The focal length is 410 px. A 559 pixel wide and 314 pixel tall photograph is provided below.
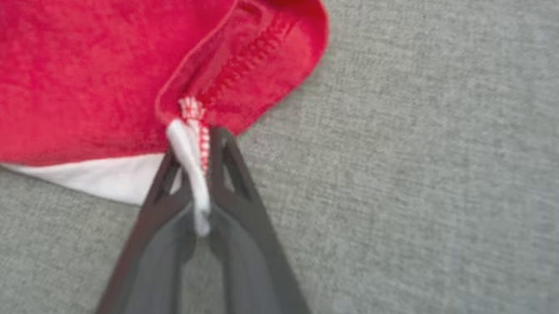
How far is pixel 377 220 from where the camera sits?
4.16 inches

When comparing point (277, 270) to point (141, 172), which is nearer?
point (277, 270)

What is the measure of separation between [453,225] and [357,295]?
2.8 centimetres

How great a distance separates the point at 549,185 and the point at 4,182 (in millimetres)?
138

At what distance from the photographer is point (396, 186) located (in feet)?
0.356

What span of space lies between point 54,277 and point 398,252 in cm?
8.3

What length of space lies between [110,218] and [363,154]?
67 millimetres

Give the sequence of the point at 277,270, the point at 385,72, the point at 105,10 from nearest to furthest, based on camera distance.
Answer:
the point at 277,270 → the point at 105,10 → the point at 385,72

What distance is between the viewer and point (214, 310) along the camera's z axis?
9.7cm

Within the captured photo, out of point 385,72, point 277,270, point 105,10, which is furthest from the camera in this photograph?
point 385,72

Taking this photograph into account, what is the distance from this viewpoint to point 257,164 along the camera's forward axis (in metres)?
0.108

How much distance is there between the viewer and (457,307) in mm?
101

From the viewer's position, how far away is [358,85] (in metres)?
0.117

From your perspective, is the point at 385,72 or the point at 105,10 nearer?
the point at 105,10

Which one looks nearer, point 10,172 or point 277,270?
point 277,270

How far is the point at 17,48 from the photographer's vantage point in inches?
3.69

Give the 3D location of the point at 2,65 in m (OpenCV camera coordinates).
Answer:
(-0.073, -0.024, 0.094)

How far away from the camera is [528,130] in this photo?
0.379 ft

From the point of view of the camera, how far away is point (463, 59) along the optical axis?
12.2 cm

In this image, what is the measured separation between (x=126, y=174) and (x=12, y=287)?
0.133 feet

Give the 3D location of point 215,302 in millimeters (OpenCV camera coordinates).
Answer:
(-15, 33, 98)

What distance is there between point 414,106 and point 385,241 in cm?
3.6

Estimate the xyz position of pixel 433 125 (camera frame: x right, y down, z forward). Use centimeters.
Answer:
(3.8, -0.8, 11.4)
